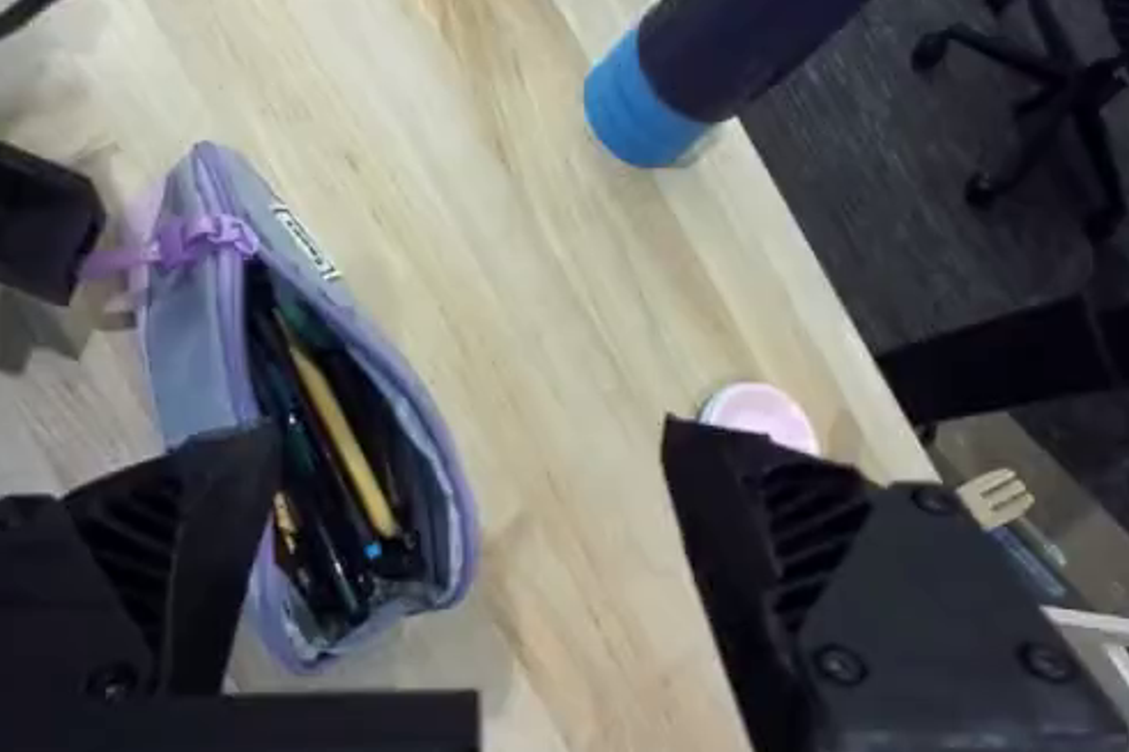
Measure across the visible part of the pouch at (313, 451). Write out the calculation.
Real size ~ 20.2 cm
Edge pixels: (172, 173), (399, 618)
Size in pixels = sqrt((399 - 172)**2 + (618 - 173)**2) = 500 px
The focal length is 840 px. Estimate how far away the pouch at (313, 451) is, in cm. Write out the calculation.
Distance from the camera = focal length * real size / size in pixels = 840 * 20.2 / 500 = 33.9 cm
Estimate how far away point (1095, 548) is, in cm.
173.7
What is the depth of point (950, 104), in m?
2.02
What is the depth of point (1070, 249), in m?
2.08
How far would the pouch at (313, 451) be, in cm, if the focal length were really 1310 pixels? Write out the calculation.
Distance from the camera = focal length * real size / size in pixels = 1310 * 20.2 / 500 = 52.9 cm
